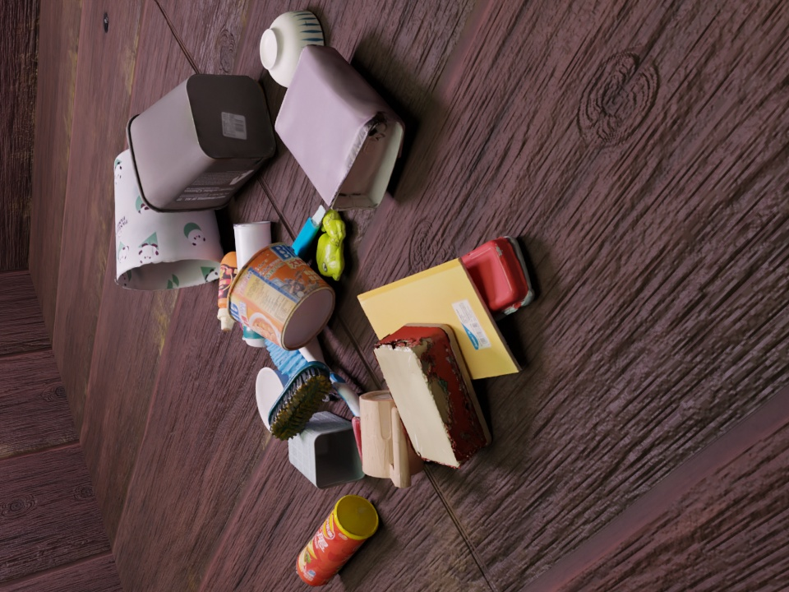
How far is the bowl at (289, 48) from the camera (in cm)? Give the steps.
Edge pixels: (315, 14), (266, 70)
True size across the line of sight ≈ 11.3 cm
Apparent size = sqrt((315 - 266)^2 + (70 - 14)^2) = 74 px
Focal length ≈ 750 px
Depth = focal length * true size / apparent size = 750 * 11.3 / 74 = 114.5 cm
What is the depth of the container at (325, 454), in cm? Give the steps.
Edge pixels: (316, 412), (335, 486)
True size across the line of sight ≈ 12.1 cm
Apparent size = sqrt((335 - 316)^2 + (486 - 412)^2) = 76 px
Depth = focal length * true size / apparent size = 750 * 12.1 / 76 = 119.4 cm
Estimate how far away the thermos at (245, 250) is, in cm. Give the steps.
Edge pixels: (252, 222), (252, 346)
True size across the line of sight ≈ 22.4 cm
Apparent size = 346 - 222 = 124 px
Depth = focal length * true size / apparent size = 750 * 22.4 / 124 = 135.5 cm
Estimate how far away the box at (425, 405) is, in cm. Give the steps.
Edge pixels: (405, 325), (460, 467)
True size across the line of sight ≈ 18.3 cm
Apparent size = sqrt((460 - 405)^2 + (467 - 325)^2) = 152 px
Depth = focal length * true size / apparent size = 750 * 18.3 / 152 = 90.3 cm
